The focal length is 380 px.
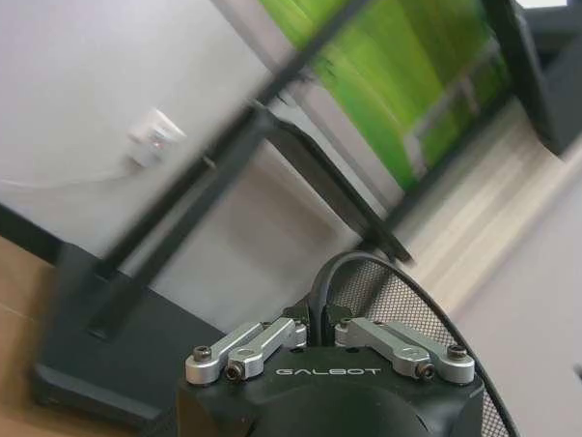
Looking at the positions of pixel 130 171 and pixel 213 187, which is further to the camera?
pixel 130 171

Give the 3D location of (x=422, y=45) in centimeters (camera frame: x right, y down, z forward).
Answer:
(37.2, -48.9, 107.7)

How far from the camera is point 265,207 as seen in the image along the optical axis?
105.6 centimetres

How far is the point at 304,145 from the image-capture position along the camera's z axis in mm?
717

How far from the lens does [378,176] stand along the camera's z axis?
1168 millimetres

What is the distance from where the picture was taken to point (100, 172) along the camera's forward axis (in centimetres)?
86.8

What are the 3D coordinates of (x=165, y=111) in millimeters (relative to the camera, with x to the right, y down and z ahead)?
(-288, -244, 880)

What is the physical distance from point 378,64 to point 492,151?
0.440m

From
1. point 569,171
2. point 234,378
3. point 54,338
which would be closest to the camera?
point 234,378

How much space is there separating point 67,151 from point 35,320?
14.12 inches

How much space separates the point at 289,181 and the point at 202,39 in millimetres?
406

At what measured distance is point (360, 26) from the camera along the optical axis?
98.9 cm

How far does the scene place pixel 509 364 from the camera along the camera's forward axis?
1122mm

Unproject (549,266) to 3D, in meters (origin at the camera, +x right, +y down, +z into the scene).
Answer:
(0.839, 0.155, 1.208)

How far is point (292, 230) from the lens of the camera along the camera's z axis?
111.2 cm

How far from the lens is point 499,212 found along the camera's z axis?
3.985 ft

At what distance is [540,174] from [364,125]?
639mm

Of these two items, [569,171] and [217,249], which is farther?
[569,171]

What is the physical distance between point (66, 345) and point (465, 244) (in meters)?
1.103

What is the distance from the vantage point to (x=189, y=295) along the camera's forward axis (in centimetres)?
105.2

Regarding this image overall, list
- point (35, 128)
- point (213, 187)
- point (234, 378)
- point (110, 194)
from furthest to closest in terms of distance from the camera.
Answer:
1. point (110, 194)
2. point (35, 128)
3. point (213, 187)
4. point (234, 378)

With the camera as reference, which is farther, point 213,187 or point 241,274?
point 241,274

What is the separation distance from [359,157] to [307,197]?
19.7 centimetres
